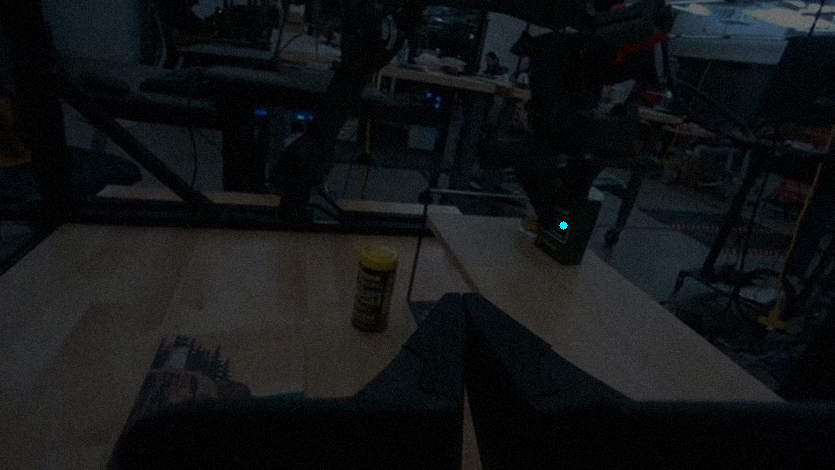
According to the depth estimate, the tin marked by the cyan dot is 0.48 m from the camera.
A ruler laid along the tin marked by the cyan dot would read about 0.07 m.
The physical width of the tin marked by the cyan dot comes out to 0.04 m.
